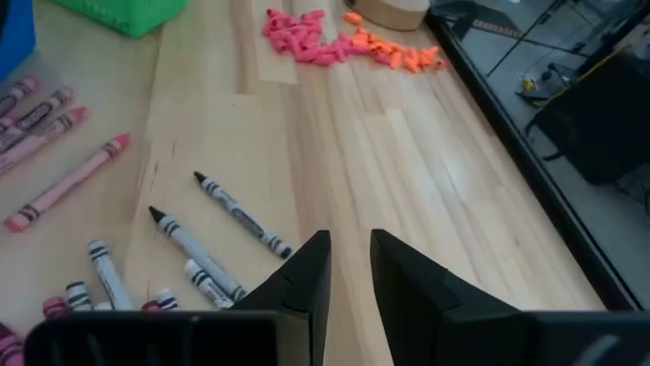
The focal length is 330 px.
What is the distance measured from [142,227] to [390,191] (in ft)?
0.64

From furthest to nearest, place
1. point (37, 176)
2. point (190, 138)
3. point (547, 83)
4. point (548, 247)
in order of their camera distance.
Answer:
point (547, 83) → point (548, 247) → point (190, 138) → point (37, 176)

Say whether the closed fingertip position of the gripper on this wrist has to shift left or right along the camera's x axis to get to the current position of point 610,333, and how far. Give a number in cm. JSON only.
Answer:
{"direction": "right", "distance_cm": 2.0}

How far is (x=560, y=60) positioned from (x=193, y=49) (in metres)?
3.50

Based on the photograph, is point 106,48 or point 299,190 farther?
point 106,48

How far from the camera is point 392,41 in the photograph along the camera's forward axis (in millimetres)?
466

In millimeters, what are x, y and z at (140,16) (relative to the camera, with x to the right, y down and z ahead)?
(-164, -151, 292)

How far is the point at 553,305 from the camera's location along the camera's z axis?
10.88 inches

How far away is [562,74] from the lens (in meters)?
2.61

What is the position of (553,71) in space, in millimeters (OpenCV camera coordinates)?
(1854, -915, 2637)

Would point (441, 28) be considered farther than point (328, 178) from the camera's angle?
Yes

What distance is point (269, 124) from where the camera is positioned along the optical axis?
0.978ft

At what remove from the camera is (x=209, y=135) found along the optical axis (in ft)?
0.88

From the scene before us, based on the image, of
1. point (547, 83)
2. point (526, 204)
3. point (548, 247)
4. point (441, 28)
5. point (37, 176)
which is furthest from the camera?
point (547, 83)

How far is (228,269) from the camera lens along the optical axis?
211 millimetres

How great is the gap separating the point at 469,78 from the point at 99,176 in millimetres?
445

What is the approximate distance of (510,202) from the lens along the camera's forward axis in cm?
33.9

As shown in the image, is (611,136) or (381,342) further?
(611,136)

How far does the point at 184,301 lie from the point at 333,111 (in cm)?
22.4

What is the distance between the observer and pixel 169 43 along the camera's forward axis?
32.0 cm

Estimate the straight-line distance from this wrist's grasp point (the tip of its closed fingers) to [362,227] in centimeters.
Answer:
15.6

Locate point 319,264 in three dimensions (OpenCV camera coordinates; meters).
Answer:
(-0.001, 0.019, 0.080)

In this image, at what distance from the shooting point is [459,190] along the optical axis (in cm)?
32.6

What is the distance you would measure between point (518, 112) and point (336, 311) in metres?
2.35

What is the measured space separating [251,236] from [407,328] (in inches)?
6.59

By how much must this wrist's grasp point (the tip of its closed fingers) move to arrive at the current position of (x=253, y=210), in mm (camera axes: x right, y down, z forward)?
(-62, 0, 132)

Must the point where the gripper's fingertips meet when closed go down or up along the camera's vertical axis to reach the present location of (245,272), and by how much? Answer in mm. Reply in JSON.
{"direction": "down", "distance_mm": 38}
